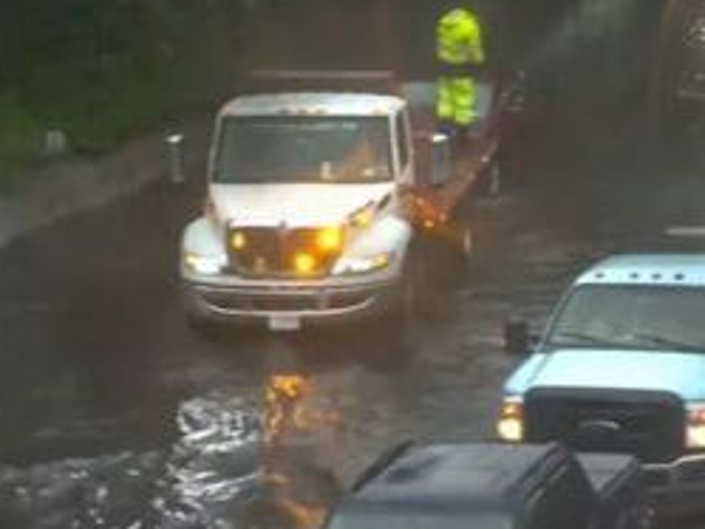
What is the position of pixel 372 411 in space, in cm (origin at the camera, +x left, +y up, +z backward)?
(-15, -113, -2427)

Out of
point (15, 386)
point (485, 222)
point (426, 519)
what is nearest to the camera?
point (426, 519)

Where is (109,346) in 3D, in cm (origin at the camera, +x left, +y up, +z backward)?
(206, -69, -2681)

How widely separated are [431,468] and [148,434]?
671cm

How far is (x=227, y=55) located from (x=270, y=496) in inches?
696

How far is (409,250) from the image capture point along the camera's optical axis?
2727 centimetres

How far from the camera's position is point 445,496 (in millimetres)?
16584

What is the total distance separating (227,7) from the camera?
1450 inches

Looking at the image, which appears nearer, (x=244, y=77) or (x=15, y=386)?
(x=15, y=386)

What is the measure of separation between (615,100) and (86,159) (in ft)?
32.4

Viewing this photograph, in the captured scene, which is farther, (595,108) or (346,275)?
(595,108)

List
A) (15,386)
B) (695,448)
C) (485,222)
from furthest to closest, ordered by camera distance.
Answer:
1. (485,222)
2. (15,386)
3. (695,448)

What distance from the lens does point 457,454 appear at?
17.5m

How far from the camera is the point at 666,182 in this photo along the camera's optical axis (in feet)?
114

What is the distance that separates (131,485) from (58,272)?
7711mm

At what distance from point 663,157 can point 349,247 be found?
421 inches

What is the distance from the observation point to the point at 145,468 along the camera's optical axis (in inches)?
888

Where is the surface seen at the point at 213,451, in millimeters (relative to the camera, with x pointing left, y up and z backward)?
(1008, -1361, -23031)

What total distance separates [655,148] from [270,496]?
16.2 meters

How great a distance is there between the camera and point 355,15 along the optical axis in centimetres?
4510

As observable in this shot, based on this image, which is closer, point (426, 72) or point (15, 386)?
point (15, 386)

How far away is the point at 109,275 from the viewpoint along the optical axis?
2965cm

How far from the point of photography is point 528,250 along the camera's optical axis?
101 feet
